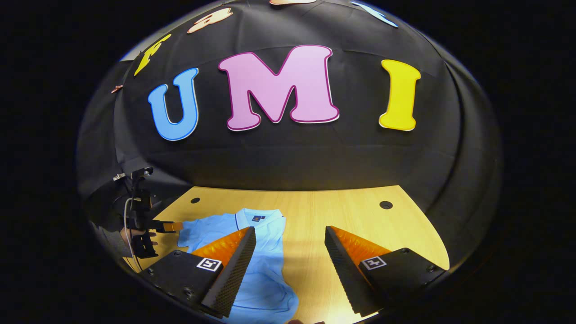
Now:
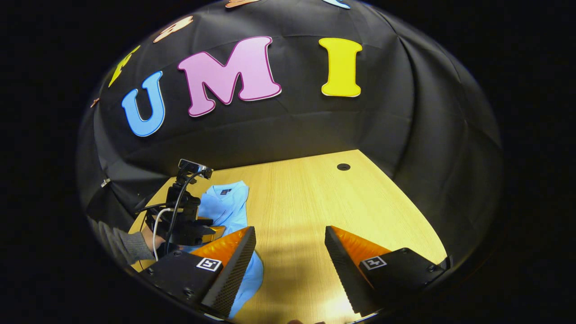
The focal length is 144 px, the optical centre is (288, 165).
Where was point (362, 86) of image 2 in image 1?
[417, 119]
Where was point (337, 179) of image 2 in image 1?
[378, 218]
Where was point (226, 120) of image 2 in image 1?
[271, 141]
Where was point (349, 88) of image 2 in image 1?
[405, 121]
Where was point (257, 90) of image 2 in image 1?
[312, 111]
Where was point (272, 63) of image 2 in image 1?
[332, 81]
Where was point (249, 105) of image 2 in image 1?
[301, 127]
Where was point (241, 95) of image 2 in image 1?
[293, 114]
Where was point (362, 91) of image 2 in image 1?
[416, 125]
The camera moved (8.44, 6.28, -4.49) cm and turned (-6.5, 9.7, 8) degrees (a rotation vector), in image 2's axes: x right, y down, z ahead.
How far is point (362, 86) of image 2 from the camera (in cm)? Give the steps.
Match in image 1: (417, 119)
Lens distortion: too large to triangulate
Depth ≈ 43.4 cm
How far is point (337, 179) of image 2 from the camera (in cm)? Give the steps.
Match in image 1: (378, 218)
Lens distortion: too large to triangulate
Depth ≈ 46.5 cm
